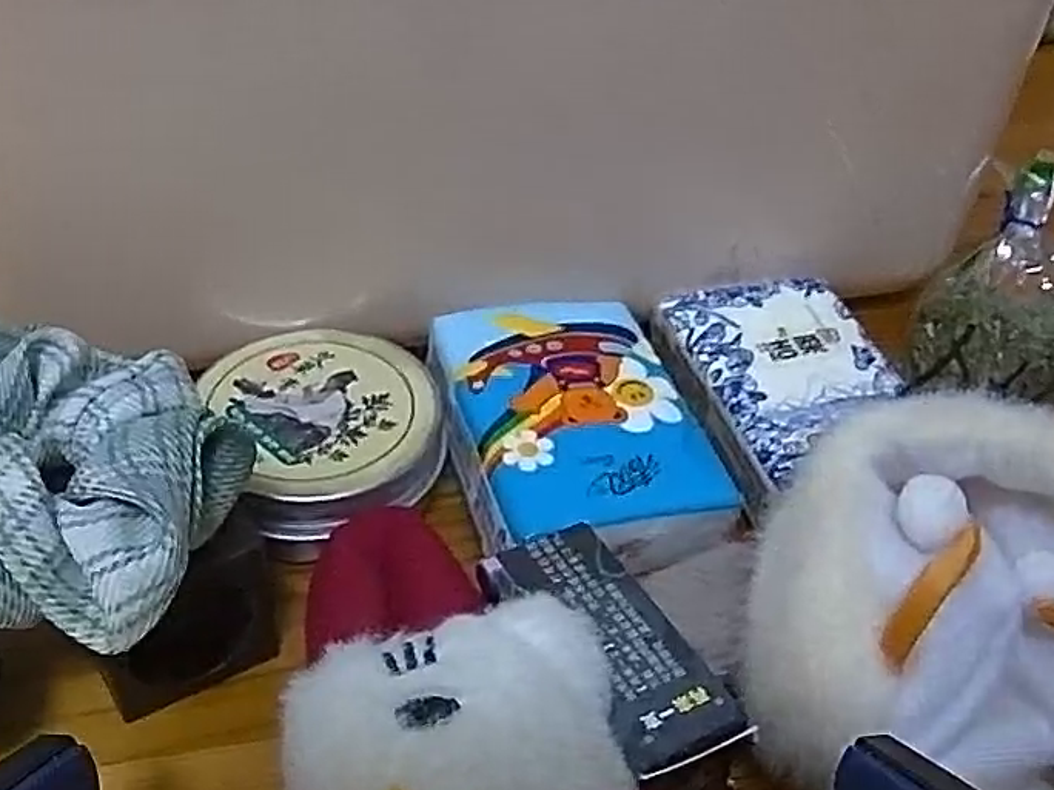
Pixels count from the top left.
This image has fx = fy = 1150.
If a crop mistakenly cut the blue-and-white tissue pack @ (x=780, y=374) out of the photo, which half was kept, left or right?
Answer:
left
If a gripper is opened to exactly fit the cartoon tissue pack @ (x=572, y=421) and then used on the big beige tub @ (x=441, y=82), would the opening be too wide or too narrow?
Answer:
too narrow
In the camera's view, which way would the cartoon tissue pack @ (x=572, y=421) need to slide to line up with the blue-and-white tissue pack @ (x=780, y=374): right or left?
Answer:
right
